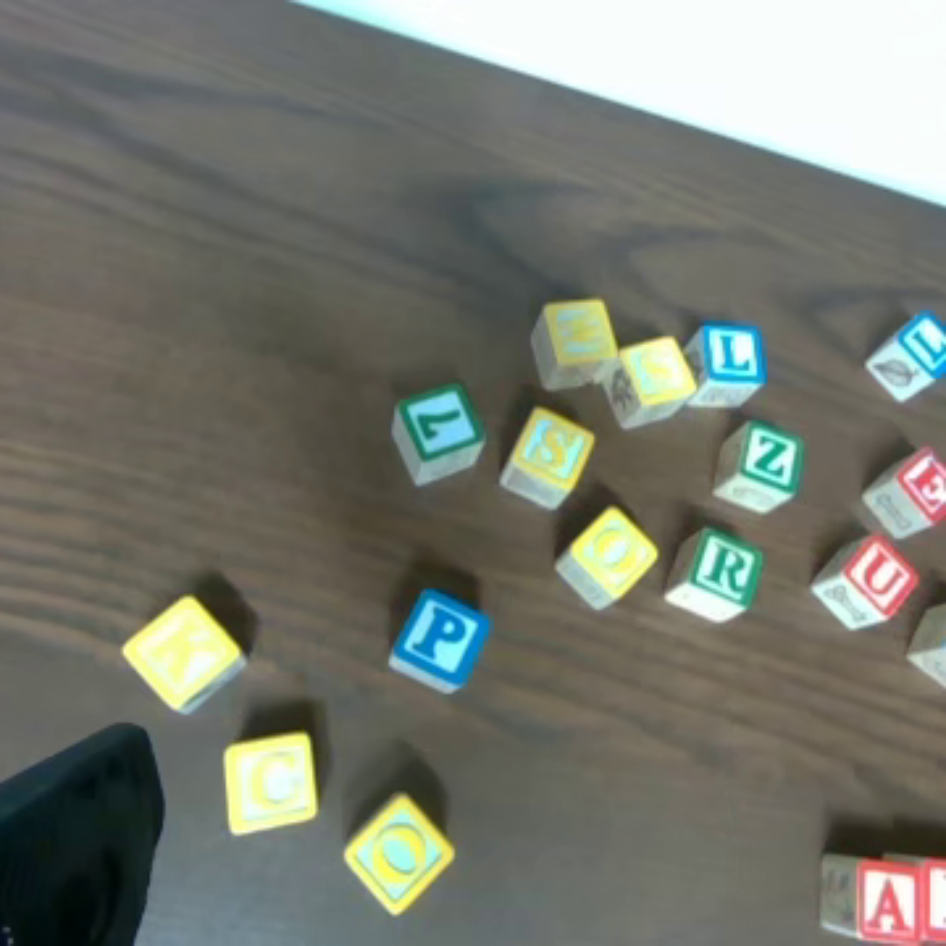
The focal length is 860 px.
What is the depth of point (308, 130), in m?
0.43
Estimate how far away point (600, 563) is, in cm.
36.4
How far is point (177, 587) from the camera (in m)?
0.35
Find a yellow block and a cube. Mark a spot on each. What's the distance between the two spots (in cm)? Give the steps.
Yellow block: at (269, 763), depth ≈ 30.7 cm
Cube: at (395, 850), depth ≈ 30.8 cm
Offset in the image plane ≈ 5.5 cm
Depth offset = 30.8 − 30.7 = 0.1 cm
Distance = √(offset in the image plane² + depth offset²) = √(5.5² + 0.1²) = 5.5 cm
